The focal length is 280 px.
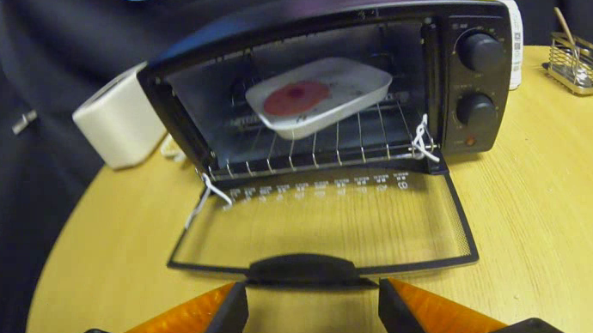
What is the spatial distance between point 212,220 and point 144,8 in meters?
0.647

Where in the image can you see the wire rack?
(348,142)

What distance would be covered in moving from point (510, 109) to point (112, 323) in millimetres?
628

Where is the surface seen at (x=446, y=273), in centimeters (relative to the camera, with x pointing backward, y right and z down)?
(-19.1, 12.2, 10.0)

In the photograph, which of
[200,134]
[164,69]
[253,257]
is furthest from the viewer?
[200,134]

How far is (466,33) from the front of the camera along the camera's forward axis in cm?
16.4

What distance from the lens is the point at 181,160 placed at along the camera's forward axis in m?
0.455

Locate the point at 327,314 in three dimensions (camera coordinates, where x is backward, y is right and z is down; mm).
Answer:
(-195, 23, 136)

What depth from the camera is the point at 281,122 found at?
27.8 cm

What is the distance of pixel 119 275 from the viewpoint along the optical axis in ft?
0.930

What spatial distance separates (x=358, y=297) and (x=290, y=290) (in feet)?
0.197

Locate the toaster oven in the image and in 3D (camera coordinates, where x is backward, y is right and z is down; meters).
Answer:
(476,81), at (-0.196, 0.153, -0.085)

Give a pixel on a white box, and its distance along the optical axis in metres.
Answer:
[120,126], 0.425 metres

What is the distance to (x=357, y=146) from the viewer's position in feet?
0.878

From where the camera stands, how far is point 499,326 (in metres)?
0.070

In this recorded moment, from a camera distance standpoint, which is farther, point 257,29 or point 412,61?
point 412,61

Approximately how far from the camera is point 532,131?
276 millimetres

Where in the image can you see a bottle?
(511, 36)

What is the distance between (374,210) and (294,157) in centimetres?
10.0

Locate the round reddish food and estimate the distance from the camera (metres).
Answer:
[296,99], 0.310 metres

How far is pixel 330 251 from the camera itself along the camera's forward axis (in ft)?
0.796

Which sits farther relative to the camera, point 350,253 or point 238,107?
point 238,107
